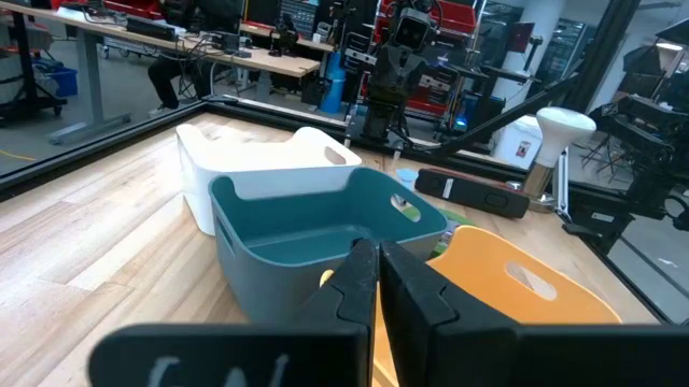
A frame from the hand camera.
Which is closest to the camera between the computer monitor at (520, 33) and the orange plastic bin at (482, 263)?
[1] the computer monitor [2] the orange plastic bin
[2]
